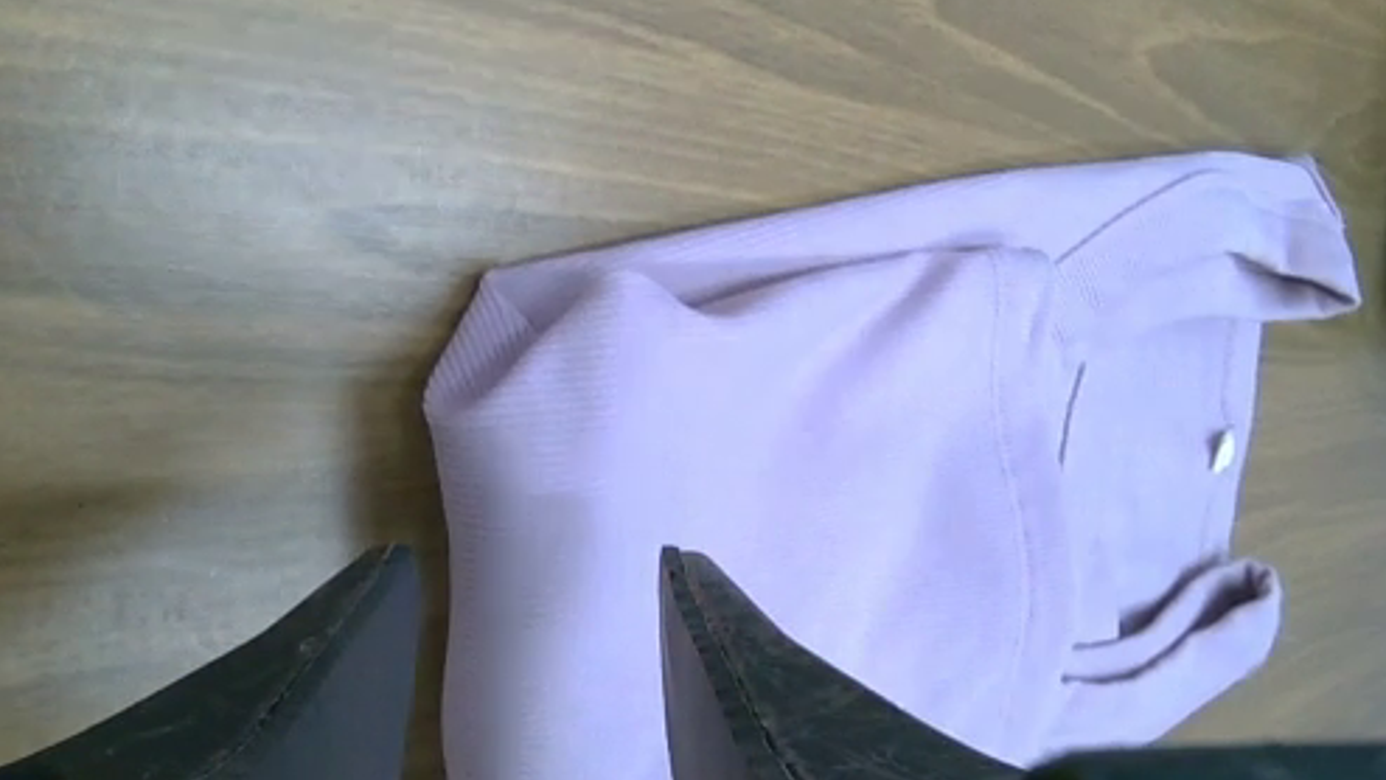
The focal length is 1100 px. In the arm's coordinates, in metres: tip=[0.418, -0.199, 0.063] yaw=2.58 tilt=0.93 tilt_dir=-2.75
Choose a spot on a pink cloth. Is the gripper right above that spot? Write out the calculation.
Pink cloth: pixel (944, 411)
Going straight down, the gripper lands at: (374, 504)
Offset right in the image ≈ 0.139 m
Offset up in the image ≈ 0.005 m
Image right, in the arm's axes = (cos(yaw), sin(yaw)) = (cos(2.58), sin(2.58)) = (-0.846, 0.533)
Image up, in the arm's axes = (-sin(yaw), cos(yaw)) = (-0.533, -0.846)
Move = offset right × image right + offset up × image up = 0.139 × (-0.846, 0.533) + 0.005 × (-0.533, -0.846) = (-0.120, 0.070) m
Goal = tip + move = (0.418, -0.199) + (-0.120, 0.070) = (0.298, -0.129) m
Length of the move = √((-0.120)² + 0.070²) = 0.139 m
Lined up (within 0.02 m)? 0.139 ≥ 0.02, so no
